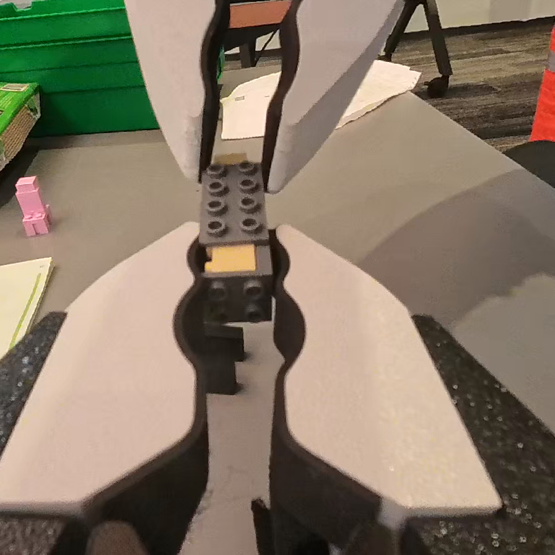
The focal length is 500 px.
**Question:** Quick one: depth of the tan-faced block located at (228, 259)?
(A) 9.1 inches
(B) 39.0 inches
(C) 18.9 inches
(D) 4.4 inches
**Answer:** D

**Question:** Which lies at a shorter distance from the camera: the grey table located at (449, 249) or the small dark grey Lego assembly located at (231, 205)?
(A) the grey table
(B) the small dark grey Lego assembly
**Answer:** B

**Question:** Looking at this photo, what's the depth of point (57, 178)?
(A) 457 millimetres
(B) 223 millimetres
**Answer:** A

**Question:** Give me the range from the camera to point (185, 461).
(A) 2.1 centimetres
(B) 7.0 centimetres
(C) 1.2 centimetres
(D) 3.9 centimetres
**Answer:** B

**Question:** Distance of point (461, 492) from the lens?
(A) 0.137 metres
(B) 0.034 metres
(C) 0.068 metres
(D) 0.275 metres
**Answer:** C

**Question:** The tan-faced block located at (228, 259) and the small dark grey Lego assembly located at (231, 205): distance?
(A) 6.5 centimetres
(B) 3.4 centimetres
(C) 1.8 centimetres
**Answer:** C

